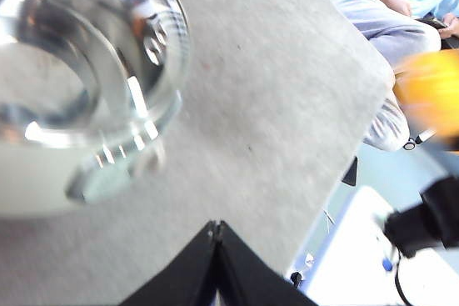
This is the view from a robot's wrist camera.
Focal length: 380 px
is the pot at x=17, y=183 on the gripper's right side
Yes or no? No.
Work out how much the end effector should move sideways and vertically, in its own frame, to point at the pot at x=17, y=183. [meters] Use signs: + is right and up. -0.131, -0.032
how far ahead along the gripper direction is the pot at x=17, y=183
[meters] 0.114
